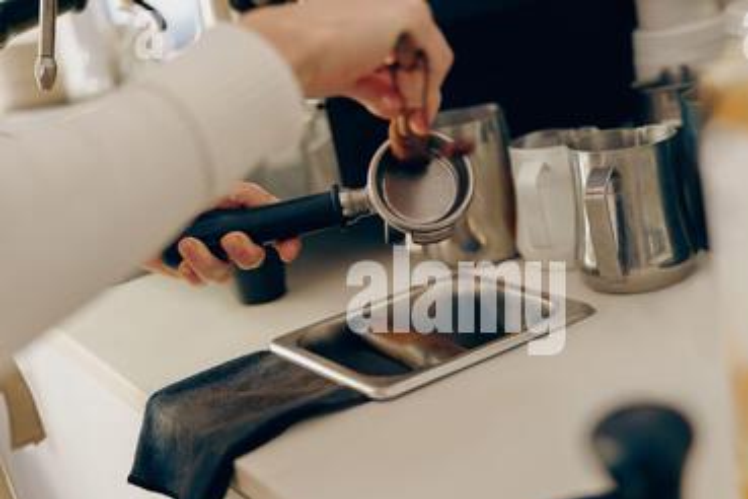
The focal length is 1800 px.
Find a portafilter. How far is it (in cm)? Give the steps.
Location: (382, 197)
Opposite edges: (167, 262), (471, 177)
Size in the image = √((471 - 167)² + (262 - 177)²) = 316 px
Actual size ≈ 19.6 cm
Depth = focal length · actual size / size in the image = 1800 · 19.6 / 316 = 111.6 cm
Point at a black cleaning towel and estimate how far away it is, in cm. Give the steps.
Location: (223, 424)
Opposite edges: (130, 481), (315, 374)
Size in the image = √((315 - 130)² + (481 - 374)²) = 214 px
Actual size ≈ 12.5 cm
Depth = focal length · actual size / size in the image = 1800 · 12.5 / 214 = 105.1 cm
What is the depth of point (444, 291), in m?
1.21
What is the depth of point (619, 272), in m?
1.12
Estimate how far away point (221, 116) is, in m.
0.88
